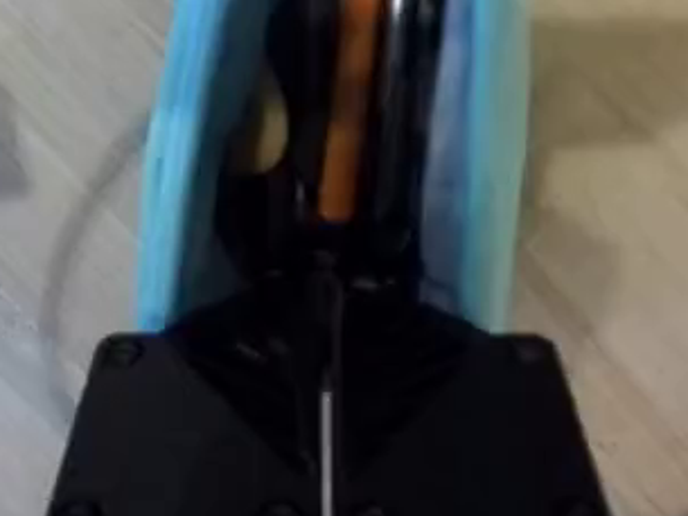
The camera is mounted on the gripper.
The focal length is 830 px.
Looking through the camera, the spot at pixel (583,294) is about 265mm away.
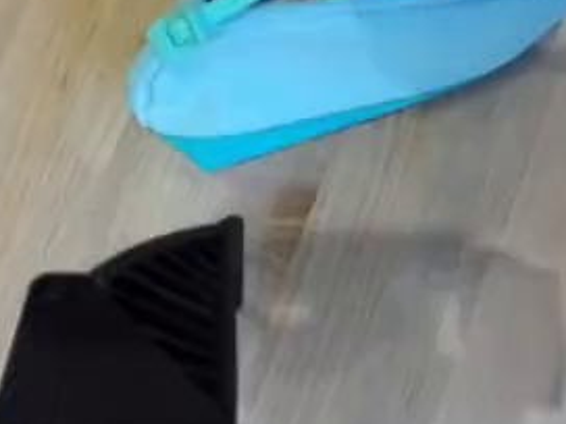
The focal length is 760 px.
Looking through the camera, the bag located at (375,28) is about 308mm away.
